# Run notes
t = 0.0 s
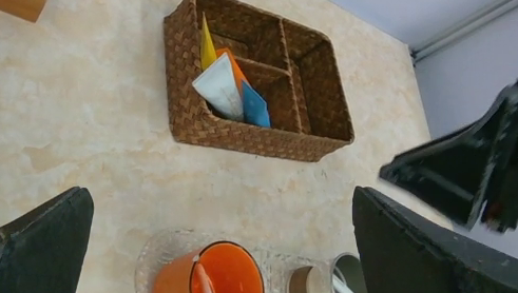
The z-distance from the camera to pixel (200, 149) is 59 centimeters.
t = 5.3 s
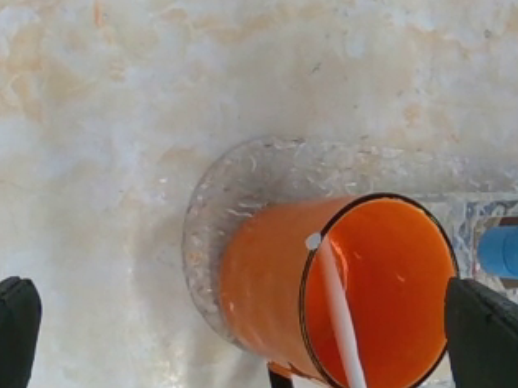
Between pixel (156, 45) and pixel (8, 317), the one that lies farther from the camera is pixel (156, 45).
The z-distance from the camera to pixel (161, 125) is 35 centimeters.
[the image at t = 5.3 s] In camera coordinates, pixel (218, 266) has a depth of 37 centimeters.
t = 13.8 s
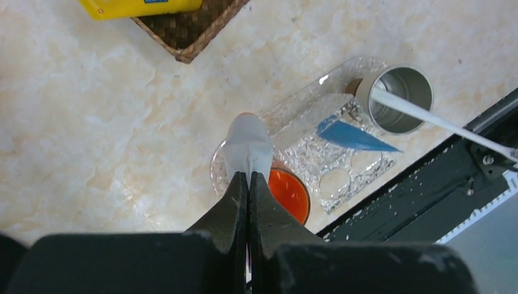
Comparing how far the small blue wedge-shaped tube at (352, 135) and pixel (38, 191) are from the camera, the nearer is the small blue wedge-shaped tube at (352, 135).
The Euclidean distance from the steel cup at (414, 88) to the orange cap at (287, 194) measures 20 centimeters.
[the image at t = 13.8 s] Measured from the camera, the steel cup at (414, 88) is 37 centimeters away.
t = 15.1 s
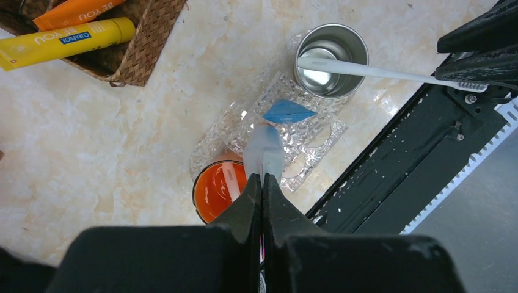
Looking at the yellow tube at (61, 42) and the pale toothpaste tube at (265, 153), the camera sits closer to the pale toothpaste tube.
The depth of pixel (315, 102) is 29 centimeters.
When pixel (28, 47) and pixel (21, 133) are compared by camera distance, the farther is pixel (21, 133).
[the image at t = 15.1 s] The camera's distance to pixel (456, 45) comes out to 14 centimeters.
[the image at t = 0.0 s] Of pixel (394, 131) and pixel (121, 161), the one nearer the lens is pixel (121, 161).
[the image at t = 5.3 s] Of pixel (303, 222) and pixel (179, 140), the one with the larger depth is pixel (179, 140).
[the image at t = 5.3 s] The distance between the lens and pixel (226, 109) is 37 centimeters.
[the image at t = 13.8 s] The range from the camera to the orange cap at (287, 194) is 36 centimeters.
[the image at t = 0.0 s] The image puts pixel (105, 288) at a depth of 45 centimeters.
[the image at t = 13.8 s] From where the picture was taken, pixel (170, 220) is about 42 centimeters away.
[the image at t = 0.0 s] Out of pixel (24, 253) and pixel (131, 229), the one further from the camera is pixel (131, 229).
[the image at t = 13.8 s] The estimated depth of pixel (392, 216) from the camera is 47 centimeters.
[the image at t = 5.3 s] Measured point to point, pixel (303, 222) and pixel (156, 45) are 12 centimeters apart.
